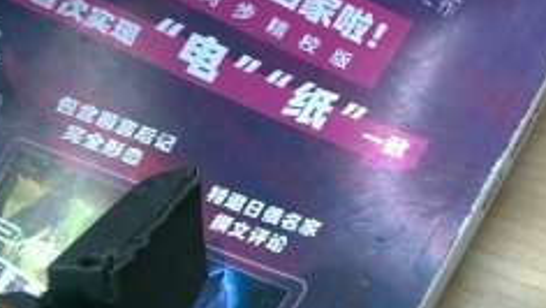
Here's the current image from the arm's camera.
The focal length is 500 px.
Can you see the purple cover? Answer yes or no.
yes
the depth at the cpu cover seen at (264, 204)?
cpu cover not visible
